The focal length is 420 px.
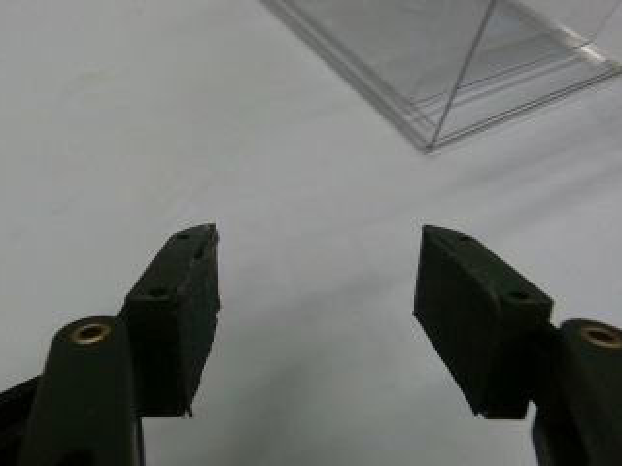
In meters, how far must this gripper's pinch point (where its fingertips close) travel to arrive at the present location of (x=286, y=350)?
0.040

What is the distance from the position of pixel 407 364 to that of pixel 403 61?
6.83 inches

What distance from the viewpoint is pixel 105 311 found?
0.454 ft

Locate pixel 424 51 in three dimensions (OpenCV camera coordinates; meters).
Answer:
(0.065, -0.104, 0.246)

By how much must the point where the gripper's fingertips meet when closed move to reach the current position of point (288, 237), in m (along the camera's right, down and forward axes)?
(-0.010, -0.006, 0.052)

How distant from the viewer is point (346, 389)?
13.3 cm

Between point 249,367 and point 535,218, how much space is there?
135mm

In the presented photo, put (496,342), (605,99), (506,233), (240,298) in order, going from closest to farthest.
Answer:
(496,342) < (240,298) < (506,233) < (605,99)

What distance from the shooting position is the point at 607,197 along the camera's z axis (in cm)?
19.7

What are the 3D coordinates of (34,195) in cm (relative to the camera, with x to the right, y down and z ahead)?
(-11.4, -1.6, 16.4)

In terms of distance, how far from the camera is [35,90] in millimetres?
202

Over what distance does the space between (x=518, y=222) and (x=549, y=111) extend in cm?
8.7

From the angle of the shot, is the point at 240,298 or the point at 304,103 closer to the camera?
the point at 240,298

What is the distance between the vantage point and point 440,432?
0.129m

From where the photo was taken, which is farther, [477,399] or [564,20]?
[564,20]

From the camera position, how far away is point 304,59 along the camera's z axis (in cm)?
24.0

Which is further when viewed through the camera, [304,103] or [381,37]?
[381,37]

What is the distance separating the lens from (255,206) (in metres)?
0.173

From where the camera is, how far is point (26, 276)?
143 millimetres

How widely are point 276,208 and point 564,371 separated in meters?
0.124

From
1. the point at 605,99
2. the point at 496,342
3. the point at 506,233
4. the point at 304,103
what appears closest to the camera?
the point at 496,342

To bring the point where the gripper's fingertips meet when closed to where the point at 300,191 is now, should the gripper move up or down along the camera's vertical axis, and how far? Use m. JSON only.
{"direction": "up", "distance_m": 0.025}

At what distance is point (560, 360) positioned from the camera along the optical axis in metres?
0.066

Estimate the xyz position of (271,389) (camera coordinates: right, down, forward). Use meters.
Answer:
(-0.013, 0.049, 0.130)

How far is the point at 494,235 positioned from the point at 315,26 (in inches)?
6.49

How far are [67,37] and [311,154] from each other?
0.165 meters

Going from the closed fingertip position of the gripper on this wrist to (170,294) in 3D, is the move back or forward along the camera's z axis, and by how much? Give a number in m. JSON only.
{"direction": "back", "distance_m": 0.045}
